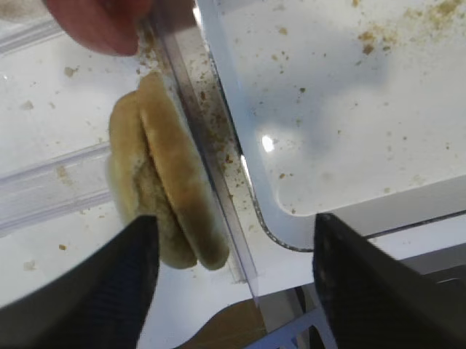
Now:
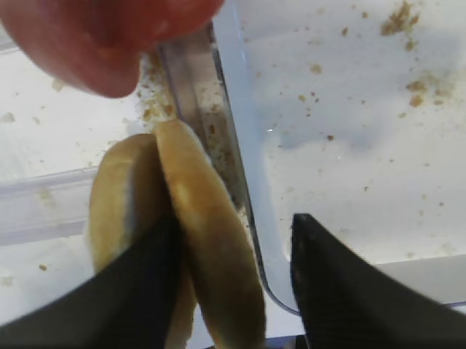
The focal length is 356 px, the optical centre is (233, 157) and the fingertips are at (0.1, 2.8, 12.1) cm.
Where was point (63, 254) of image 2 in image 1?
[81, 231]
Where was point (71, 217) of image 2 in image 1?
[86, 192]
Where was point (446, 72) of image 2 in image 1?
[388, 21]
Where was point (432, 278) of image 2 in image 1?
[408, 206]
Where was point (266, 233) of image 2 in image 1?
[260, 187]
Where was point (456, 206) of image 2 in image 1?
[420, 139]
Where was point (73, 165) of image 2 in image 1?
[85, 143]
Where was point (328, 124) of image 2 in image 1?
[300, 78]
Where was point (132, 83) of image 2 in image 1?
[133, 46]
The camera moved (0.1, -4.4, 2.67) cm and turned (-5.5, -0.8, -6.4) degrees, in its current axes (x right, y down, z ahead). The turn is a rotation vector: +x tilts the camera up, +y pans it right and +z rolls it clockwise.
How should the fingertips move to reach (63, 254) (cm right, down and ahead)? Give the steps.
Match in image 1: (81, 231)
Lens distortion: small
With the camera's turn undone = (81, 231) rotated by (5.5, 0.8, 6.4) degrees = (83, 179)
Parallax in y = 179 − 254 = -75 px
Pixels from centre = 179 − 157 = 22 px
Depth = (focal length × move down − pixels from centre × move ahead) ÷ parallax = (356 × (-4.4) − 22 × 2.67) ÷ (-75) = (-1566.4 − 58.74) ÷ (-75) = -1625.14 ÷ (-75) = 21.7 cm
Right of the camera = (x − centre x) × depth ÷ focal length = (63 − 233) × 21.7 ÷ 356 = -10.4 cm
Down from the camera = (y − centre y) × depth ÷ focal length = (254 − 157) × 21.7 ÷ 356 = 5.9 cm
Offset = (right, down, depth) − fingertips = (-10.4, 5.9, 21.7) − (0.1, 2.8, 12.1) = (-10.5, 3.1, 9.6) cm
If I closed now, would that point be between the fingertips? no
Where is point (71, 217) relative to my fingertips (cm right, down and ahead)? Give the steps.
Match in image 1: (86, 192)
Lens distortion: small
With the camera's turn undone = (86, 192) rotated by (5.5, 0.8, 6.4) degrees = (91, 142)
Parallax in y = 142 − 217 = -75 px
Pixels from centre = 142 − 157 = -15 px
Depth = (focal length × move down − pixels from centre × move ahead) ÷ parallax = (356 × (-4.4) − (-15) × 2.67) ÷ (-75) = (-1566.4 − (-40.05)) ÷ (-75) = -1526.35 ÷ (-75) = 20.4 cm
Right of the camera = (x − centre x) × depth ÷ focal length = (71 − 233) × 20.4 ÷ 356 = -9.3 cm
Down from the camera = (y − centre y) × depth ÷ focal length = (217 − 157) × 20.4 ÷ 356 = 3.4 cm
Offset = (right, down, depth) − fingertips = (-9.3, 3.4, 20.4) − (0.1, 2.8, 12.1) = (-9.4, 0.6, 8.3) cm
If I closed now, would that point be between the fingertips? no
